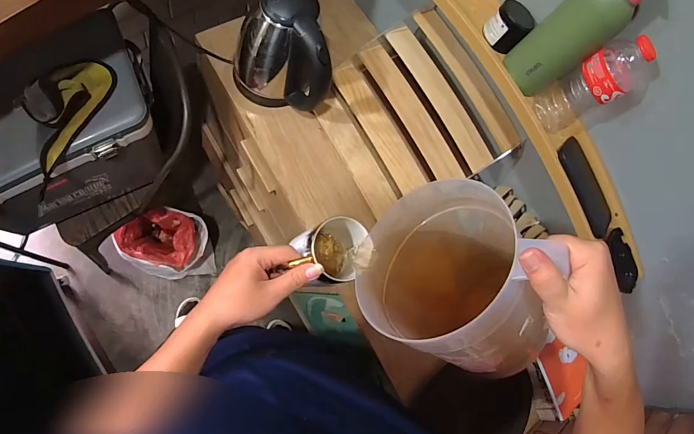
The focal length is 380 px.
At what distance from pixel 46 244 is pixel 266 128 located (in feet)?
3.715

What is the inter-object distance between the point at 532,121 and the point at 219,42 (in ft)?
2.006

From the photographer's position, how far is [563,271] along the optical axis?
10.22 inches

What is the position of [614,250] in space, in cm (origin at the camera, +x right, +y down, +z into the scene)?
(44.0, 6.4, 50.8)

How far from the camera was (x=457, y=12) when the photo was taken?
1.666 ft

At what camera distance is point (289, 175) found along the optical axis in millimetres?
699

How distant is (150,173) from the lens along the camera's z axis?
3.020 ft

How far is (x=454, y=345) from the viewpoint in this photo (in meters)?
0.296

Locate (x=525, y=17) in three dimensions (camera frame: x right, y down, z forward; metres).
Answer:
(0.283, -0.278, 0.470)

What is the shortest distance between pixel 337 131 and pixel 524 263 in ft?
1.774

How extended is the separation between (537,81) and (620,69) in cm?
13.4

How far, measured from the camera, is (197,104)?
1.095m

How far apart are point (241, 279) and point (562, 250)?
293 mm

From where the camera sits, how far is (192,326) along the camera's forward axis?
34.6 centimetres

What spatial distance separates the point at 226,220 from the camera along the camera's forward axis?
1.410 m

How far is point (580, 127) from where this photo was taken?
20.23 inches

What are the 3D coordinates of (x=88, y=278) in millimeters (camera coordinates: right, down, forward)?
(-960, 259, 1206)
